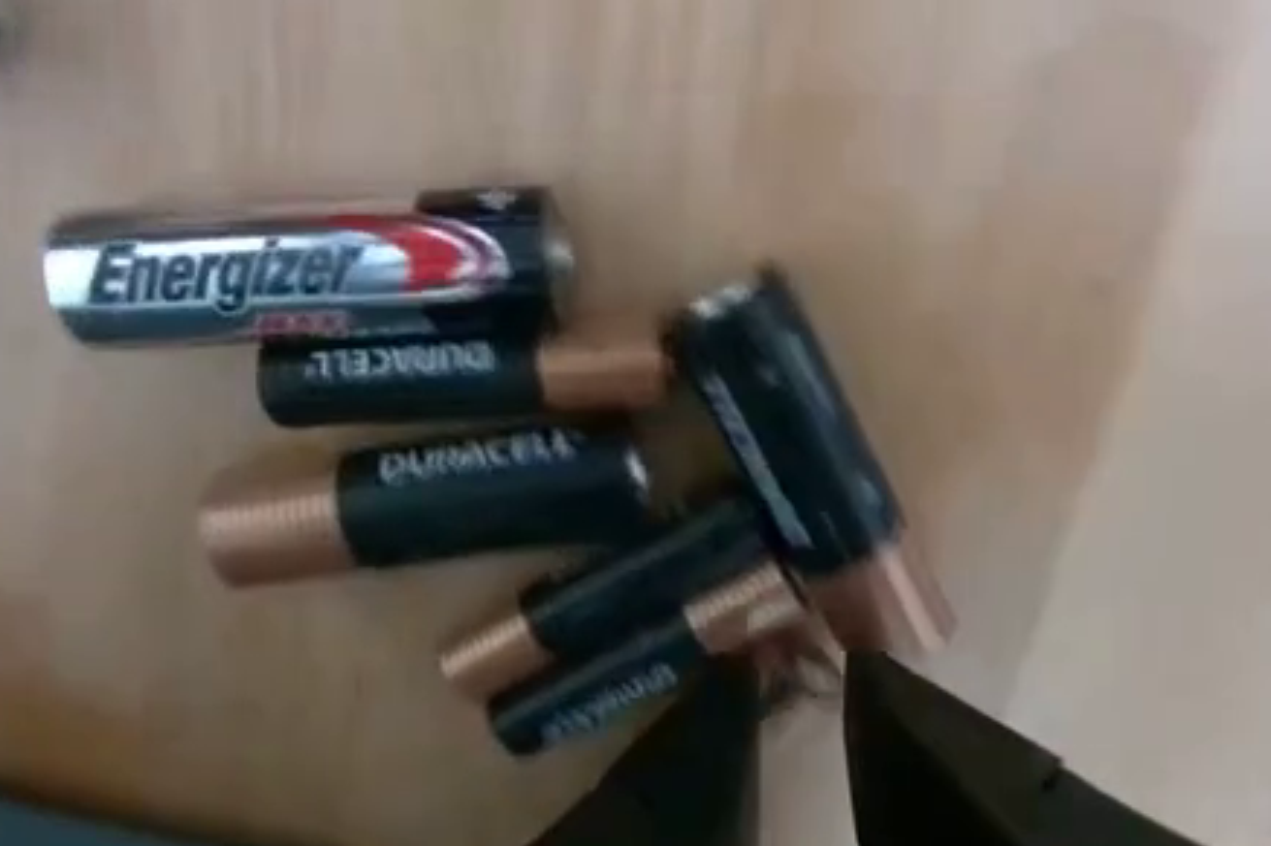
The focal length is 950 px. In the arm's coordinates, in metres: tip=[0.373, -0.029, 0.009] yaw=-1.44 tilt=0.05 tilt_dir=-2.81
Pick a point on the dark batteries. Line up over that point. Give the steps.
Dark batteries: pixel (775, 614)
Where the gripper would land: (795, 664)
Error right in the picture ≈ -0.003 m
Error up in the picture ≈ 0.007 m
Picture right, in the arm's axes = (cos(yaw), sin(yaw)) = (cos(-1.44), sin(-1.44)) = (0.130, -0.991)
Picture up, in the arm's axes = (-sin(yaw), cos(yaw)) = (0.991, 0.130)
Move = error right × picture right + error up × picture up = -0.003 × (0.130, -0.991) + 0.007 × (0.991, 0.130) = (0.007, 0.004) m
New position = tip + move = (0.373, -0.029) + (0.007, 0.004) = (0.380, -0.025) m
Distance to move = √(0.007² + 0.004²) = 0.008 m
Lined up already (within 0.02 m)? 0.008 < 0.02, so yes
